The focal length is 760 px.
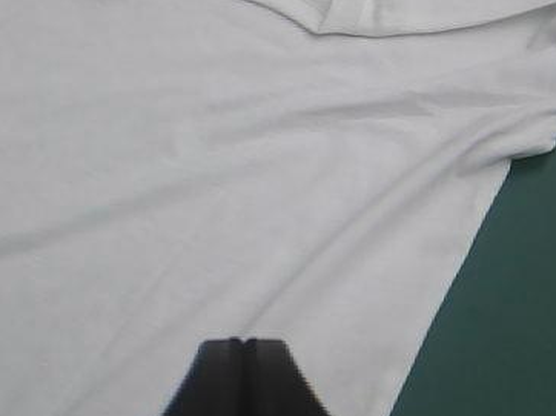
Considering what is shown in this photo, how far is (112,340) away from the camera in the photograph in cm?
40.6

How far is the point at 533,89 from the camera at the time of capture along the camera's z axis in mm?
449

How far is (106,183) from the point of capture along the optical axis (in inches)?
17.63

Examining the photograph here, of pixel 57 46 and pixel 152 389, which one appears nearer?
pixel 152 389

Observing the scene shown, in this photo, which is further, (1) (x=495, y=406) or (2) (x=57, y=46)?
(2) (x=57, y=46)

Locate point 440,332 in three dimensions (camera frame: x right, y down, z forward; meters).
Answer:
(0.083, 0.064, 0.401)

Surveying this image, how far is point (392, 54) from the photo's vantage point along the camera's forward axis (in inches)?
18.67

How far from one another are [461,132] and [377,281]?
100 mm

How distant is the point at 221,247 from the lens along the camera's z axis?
42.5 cm

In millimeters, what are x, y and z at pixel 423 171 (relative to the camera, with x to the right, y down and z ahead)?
(82, -21, 434)

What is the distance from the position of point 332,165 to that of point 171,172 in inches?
3.75

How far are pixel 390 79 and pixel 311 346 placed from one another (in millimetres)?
173

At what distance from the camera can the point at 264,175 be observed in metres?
0.444

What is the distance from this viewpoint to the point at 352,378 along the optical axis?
0.392m

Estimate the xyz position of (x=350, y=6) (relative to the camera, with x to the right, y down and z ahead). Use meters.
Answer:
(0.046, -0.127, 0.481)

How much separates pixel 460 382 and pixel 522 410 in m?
0.031

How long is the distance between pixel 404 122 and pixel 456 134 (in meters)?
0.031

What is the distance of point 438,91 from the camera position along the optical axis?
1.490 ft

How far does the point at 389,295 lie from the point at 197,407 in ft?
1.060

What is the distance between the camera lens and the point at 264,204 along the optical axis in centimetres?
43.6
